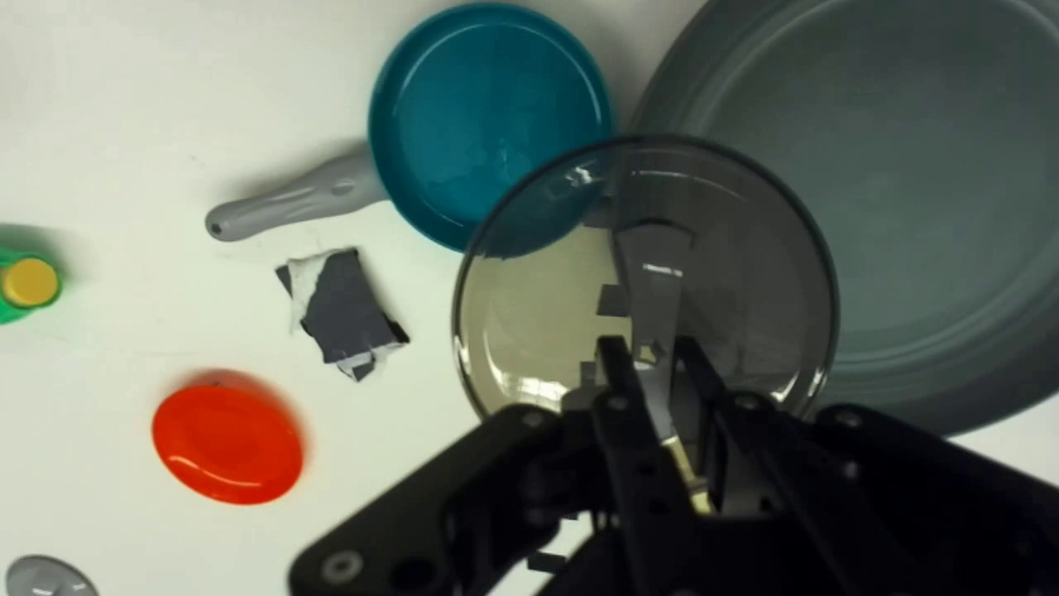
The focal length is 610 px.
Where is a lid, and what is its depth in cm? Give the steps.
Position in the image: (31, 278)
Endpoints: (29, 257), (29, 307)
Size in pixels = 307 − 257 = 50 px
True size ≈ 2.7 cm
Depth = focal length × true size / size in pixels = 610 × 2.7 / 50 = 32.9 cm
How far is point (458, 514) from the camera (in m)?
0.10
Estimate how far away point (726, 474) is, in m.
0.12
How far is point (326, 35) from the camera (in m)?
0.29
